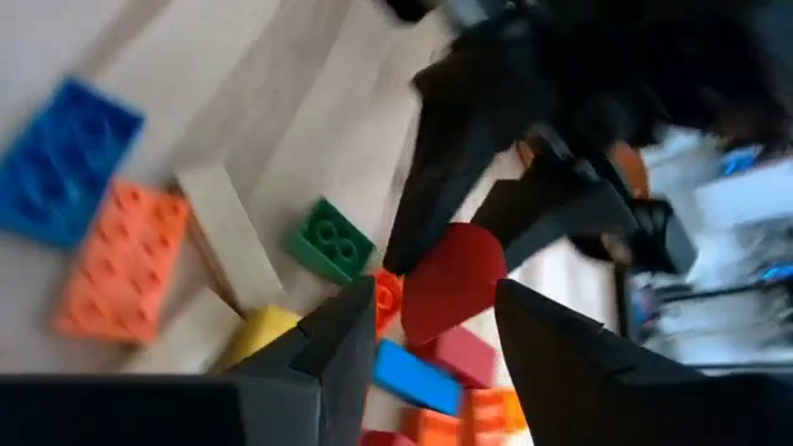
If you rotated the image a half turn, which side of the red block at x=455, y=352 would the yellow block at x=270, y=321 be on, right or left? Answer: Right.
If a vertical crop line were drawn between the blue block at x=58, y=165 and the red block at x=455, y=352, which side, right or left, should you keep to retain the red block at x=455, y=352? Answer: Right.
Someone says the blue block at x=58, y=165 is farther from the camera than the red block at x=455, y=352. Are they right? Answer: No.
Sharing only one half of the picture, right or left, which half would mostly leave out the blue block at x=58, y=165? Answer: Right.
